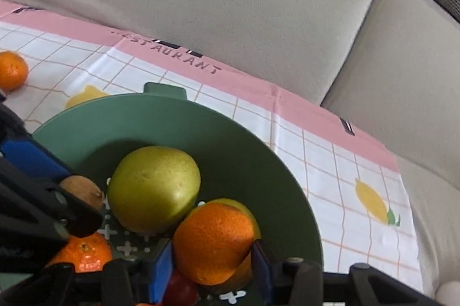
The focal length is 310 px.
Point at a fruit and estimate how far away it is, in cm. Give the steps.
Position in the image: (154, 187)
Edge pixels: (109, 182), (196, 197)
Size in pixels = √((196 − 109)² + (197 − 182)²) = 88 px
Physical size ≈ 6.2 cm
Distance = focal length × physical size ÷ size in pixels = 310 × 6.2 ÷ 88 = 21.8 cm
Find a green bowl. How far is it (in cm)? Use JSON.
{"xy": [92, 135], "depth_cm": 21.1}
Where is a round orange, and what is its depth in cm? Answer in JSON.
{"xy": [8, 68], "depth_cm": 25.4}
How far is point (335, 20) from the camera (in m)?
0.432
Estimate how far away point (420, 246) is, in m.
0.342
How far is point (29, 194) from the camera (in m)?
0.090
